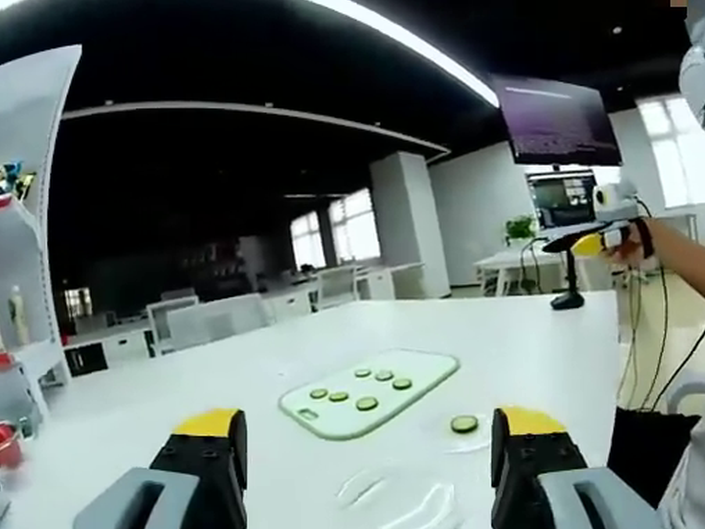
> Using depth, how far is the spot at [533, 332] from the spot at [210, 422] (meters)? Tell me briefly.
The distance separating the spot at [533, 332] and the spot at [210, 422] is roughly 0.608m.
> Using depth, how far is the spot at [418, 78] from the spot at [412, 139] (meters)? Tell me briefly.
The distance separating the spot at [418, 78] and the spot at [412, 139] is roughly 1.269m.
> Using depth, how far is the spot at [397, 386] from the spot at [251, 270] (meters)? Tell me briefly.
The distance separating the spot at [397, 386] and the spot at [251, 270] is roughly 4.017m.
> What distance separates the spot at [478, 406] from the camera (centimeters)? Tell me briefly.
From where the picture was taken, the spot at [478, 406] is about 32.3cm away.
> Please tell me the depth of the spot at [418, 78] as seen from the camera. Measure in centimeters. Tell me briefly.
The spot at [418, 78] lies at roughly 287.5cm from the camera.
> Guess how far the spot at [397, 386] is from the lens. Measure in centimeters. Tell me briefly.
The range from the camera to the spot at [397, 386] is 41.9cm.
